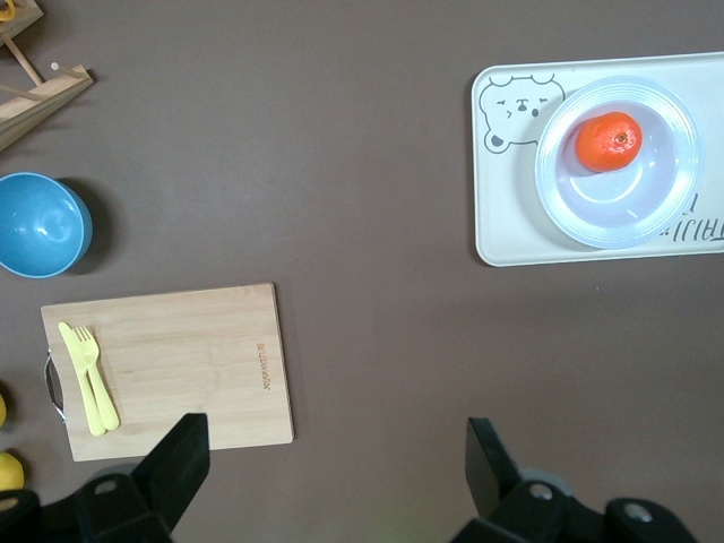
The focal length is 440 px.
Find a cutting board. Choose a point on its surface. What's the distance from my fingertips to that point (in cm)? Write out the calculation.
Where the fingertips would meet: at (338, 442), depth ≈ 16.4 cm
Cutting board: at (197, 351), depth ≈ 62.3 cm
Ahead = object depth - fingertip depth = 62.3 - 16.4 = 45.9 cm
Right of the fingertips ≈ -22.9 cm
Down from the fingertips ≈ 4.4 cm
Distance = sqrt(ahead^2 + right^2 + down^2) = sqrt(45.9^2 + (-22.9)^2 + 4.4^2) = 51.5 cm
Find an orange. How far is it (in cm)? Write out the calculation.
Pixel: (609, 138)
Edge pixels: (600, 116), (618, 169)
Apparent span = sqrt((618 - 600)^2 + (169 - 116)^2) = 56 px
Physical span ≈ 6.8 cm
Depth = focal length * physical span / apparent span = 440 * 6.8 / 56 = 53.4 cm
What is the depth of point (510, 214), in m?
0.607
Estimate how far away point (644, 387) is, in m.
0.646
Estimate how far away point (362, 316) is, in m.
0.630
